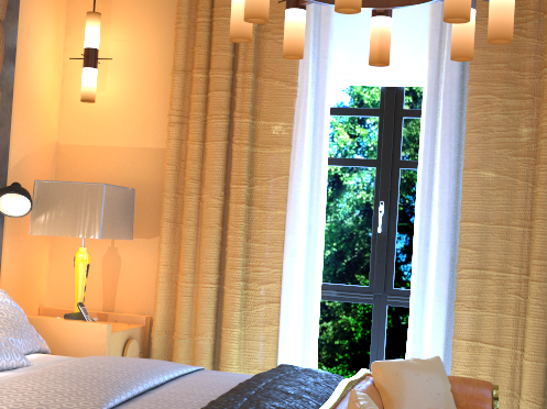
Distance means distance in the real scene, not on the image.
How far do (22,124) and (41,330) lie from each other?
1196mm

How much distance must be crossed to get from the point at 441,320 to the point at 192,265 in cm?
140

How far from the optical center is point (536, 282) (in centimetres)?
511

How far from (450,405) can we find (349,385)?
646 millimetres

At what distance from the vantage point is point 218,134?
18.0 ft

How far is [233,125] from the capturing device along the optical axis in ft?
18.3

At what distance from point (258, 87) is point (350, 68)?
0.62 meters

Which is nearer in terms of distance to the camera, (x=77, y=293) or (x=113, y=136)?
(x=77, y=293)

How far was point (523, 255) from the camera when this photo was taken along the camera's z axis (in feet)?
17.1

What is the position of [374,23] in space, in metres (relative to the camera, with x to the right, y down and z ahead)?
(0.42, -0.75, 4.11)

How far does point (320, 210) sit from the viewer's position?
18.0ft

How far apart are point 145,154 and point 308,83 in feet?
3.57

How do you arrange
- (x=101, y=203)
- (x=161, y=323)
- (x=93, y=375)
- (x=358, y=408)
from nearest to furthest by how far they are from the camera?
1. (x=358, y=408)
2. (x=93, y=375)
3. (x=101, y=203)
4. (x=161, y=323)

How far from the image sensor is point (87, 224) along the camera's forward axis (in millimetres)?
5138

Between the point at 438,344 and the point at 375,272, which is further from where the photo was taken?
the point at 375,272

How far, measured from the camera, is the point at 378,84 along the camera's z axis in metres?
5.77

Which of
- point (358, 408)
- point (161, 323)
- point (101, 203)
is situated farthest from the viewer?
point (161, 323)

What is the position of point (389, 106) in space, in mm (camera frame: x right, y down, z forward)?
(670, -575, 5765)

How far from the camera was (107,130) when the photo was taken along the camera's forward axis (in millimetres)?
5880

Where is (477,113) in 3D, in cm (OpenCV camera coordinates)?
(107, -48, 528)

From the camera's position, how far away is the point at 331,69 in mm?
5548

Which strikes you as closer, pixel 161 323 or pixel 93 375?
pixel 93 375

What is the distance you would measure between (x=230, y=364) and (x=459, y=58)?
229 centimetres
